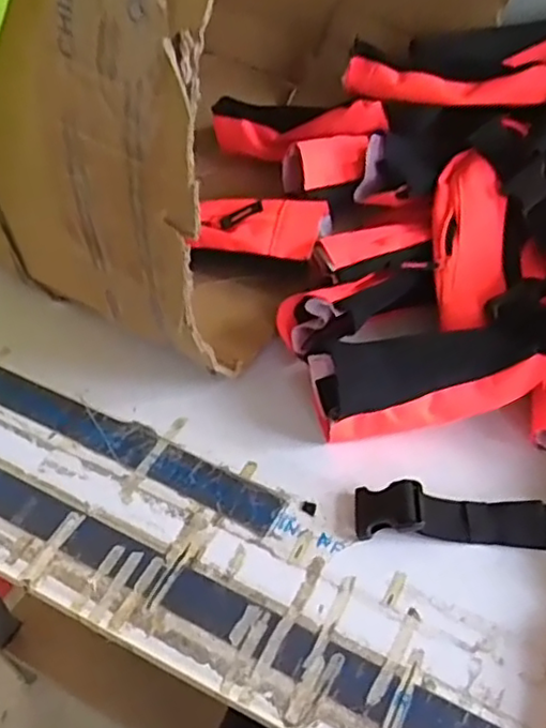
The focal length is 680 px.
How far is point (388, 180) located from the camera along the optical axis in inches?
28.69

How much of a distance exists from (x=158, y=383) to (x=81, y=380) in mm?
76

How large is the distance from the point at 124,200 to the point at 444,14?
1.874 feet

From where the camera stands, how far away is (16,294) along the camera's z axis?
2.422 ft

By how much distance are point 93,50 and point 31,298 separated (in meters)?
0.350

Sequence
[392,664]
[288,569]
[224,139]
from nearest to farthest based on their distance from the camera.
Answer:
[392,664] < [288,569] < [224,139]

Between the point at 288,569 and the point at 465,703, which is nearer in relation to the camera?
the point at 465,703

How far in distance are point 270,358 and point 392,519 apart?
211 millimetres

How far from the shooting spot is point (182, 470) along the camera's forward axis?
593 millimetres

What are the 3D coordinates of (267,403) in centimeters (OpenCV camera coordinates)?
(-0.6, 3.8, 64.4)

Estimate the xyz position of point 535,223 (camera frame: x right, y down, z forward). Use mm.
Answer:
(256, -134, 699)

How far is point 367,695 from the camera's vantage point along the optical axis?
1.525 ft

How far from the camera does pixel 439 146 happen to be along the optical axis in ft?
2.418

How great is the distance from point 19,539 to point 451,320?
0.437 meters

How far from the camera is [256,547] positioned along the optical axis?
1.792 ft

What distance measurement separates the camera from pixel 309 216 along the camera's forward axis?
70.0 centimetres

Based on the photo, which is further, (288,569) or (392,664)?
(288,569)

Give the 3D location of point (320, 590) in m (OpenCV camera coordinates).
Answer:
(0.038, 0.180, 0.524)

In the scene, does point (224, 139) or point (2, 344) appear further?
point (224, 139)

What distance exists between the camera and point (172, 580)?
0.522 meters

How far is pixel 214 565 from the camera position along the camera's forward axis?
1.750 feet

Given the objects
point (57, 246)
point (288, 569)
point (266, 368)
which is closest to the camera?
point (288, 569)
